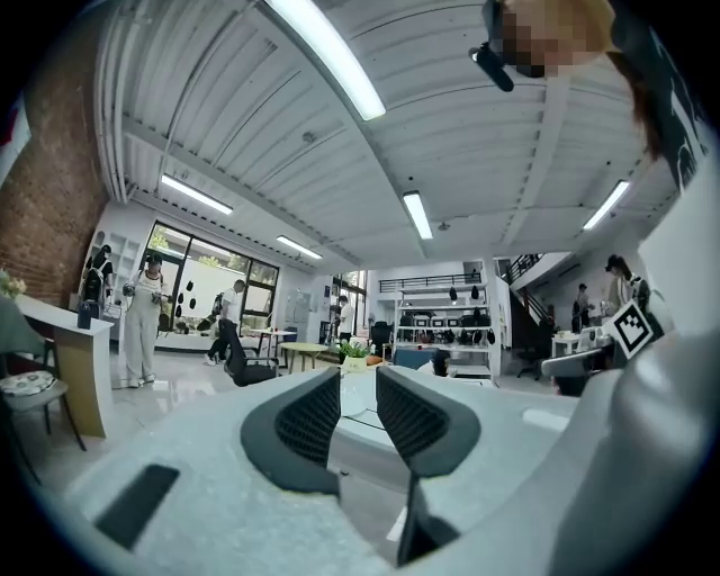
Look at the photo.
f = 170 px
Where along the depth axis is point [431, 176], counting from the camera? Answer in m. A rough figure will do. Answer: 1.9 m
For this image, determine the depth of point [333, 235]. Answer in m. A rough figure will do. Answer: 3.6 m
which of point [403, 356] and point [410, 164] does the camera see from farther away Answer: Point [403, 356]
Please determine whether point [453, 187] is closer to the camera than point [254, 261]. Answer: Yes
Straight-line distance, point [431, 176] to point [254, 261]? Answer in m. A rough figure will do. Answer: 4.7 m
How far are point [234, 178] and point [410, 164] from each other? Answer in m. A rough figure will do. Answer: 2.5 m
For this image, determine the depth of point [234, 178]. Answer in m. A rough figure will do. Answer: 1.9 m
